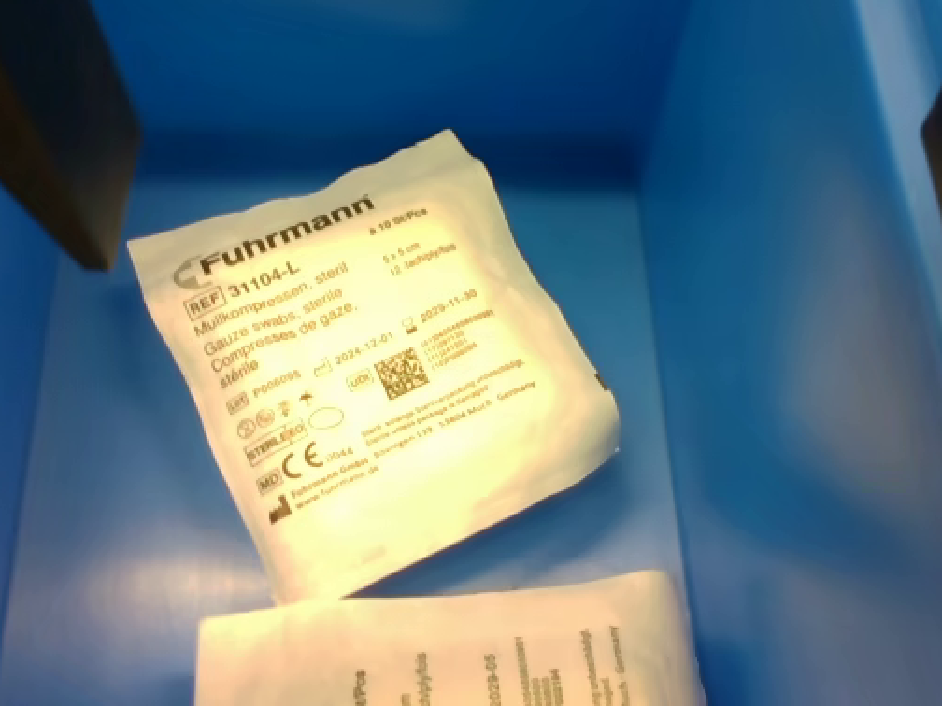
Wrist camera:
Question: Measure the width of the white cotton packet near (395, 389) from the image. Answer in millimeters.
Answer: 73 millimeters

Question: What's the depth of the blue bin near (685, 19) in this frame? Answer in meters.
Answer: Roughly 0.228 meters.

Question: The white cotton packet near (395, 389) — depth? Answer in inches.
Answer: It's roughly 8.7 inches from the lens.

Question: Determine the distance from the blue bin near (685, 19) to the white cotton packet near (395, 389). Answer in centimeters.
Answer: They're about 9.2 centimeters apart.

